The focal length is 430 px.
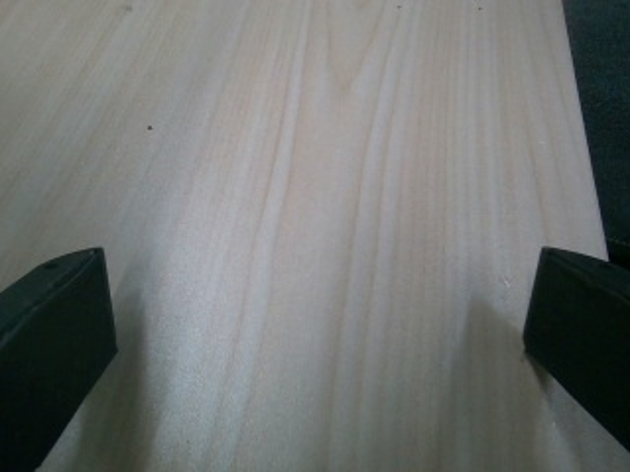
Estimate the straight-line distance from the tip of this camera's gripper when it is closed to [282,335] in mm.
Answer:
23

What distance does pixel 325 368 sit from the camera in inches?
3.77

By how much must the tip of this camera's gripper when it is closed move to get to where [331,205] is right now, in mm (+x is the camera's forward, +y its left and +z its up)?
(1, -5, 16)

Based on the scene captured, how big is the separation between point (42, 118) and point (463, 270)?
125mm

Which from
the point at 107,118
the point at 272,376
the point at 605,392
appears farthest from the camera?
the point at 107,118

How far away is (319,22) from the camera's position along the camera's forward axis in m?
0.147

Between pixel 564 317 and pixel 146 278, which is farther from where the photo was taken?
pixel 146 278

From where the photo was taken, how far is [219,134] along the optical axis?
0.400ft

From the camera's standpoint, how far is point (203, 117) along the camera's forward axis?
0.124m

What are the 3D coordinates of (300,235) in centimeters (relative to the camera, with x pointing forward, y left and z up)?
(11.0, 0.4, 0.0)

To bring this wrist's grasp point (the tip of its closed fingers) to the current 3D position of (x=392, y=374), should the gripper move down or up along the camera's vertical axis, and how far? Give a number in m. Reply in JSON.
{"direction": "down", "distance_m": 0.023}

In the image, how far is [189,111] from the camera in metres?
0.125

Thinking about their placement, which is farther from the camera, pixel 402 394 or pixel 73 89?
pixel 73 89

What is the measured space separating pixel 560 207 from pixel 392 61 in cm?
6.7

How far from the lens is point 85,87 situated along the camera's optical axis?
0.413ft

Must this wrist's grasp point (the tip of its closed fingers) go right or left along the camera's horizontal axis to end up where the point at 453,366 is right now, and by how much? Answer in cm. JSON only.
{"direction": "right", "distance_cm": 3.2}

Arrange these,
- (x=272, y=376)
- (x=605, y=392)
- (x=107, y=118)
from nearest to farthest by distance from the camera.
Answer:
(x=605, y=392)
(x=272, y=376)
(x=107, y=118)

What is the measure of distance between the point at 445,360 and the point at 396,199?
43 millimetres

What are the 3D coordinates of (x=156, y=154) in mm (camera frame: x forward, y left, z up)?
(117, 45, 23)

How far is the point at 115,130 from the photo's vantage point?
4.70 inches

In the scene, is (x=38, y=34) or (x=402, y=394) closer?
(x=402, y=394)

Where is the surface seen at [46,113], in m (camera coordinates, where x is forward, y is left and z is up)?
(0.120, 0.080, 0.037)

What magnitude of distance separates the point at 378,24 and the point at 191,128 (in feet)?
0.249

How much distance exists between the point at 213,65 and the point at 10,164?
2.62 inches

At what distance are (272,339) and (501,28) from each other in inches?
5.21

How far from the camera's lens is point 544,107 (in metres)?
0.138

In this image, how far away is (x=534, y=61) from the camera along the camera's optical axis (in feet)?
0.480
